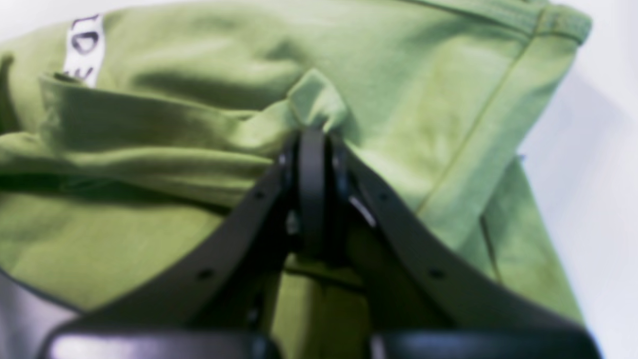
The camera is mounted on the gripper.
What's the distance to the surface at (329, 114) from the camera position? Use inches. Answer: Estimated at 4.3 in.
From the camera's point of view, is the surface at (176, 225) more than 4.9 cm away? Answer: Yep
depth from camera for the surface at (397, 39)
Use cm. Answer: 11.4 cm or so.
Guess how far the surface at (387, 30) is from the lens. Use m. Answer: The depth is 0.115 m.
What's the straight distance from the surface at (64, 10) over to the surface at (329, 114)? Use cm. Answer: Estimated: 18.0 cm.
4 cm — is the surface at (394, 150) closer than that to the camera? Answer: Nope
